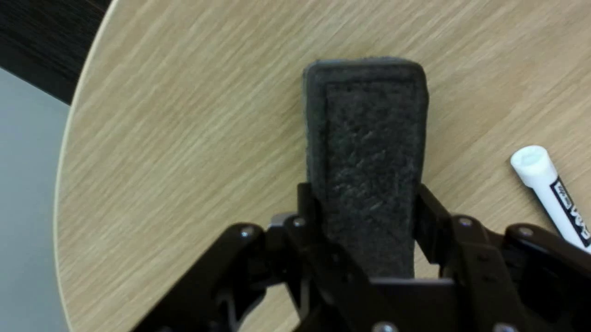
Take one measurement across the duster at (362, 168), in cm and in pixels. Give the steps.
True size ≈ 5.0 cm
Opposite edges: (307, 168), (422, 168)
Size in the image = 422 - 307 = 115 px
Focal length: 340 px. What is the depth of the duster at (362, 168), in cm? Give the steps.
Distance = focal length × true size / size in the image = 340 × 5.0 / 115 = 14.8 cm
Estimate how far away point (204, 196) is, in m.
0.20
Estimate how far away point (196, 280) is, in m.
0.09
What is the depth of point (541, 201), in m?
0.20
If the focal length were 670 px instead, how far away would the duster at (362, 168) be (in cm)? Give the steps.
Distance = focal length × true size / size in the image = 670 × 5.0 / 115 = 29.1 cm
